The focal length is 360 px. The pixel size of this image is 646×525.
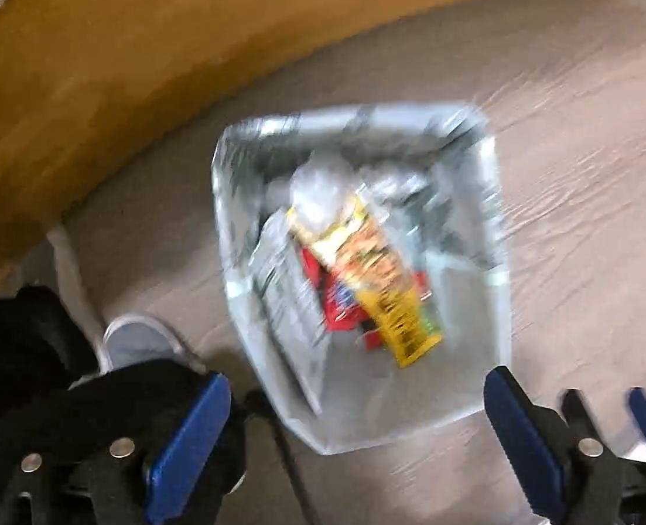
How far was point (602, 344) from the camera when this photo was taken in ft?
1.516

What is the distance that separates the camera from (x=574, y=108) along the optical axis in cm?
41.7

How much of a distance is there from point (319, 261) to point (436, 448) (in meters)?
0.342

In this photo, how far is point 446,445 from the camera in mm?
476

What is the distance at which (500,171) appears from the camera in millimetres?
423

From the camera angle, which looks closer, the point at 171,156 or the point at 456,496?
the point at 171,156

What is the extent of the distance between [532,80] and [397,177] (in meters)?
0.289

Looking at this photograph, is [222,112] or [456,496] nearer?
[222,112]

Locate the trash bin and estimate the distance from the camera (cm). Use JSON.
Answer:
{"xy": [495, 212], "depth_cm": 24.5}

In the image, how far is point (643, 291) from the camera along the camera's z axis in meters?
0.457

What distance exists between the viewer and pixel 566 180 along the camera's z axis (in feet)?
1.406

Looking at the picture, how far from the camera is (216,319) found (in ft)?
1.393

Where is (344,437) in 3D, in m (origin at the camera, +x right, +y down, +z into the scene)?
(0.015, 0.141, 0.267)

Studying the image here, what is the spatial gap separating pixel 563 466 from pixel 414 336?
0.313 m

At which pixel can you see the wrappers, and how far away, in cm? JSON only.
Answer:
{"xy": [360, 265], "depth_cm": 34.9}

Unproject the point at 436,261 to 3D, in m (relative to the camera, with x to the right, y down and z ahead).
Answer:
(0.114, -0.001, 0.352)

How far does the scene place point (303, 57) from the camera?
1.284 feet

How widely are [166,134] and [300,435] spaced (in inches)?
14.20

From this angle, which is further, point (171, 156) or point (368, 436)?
point (171, 156)
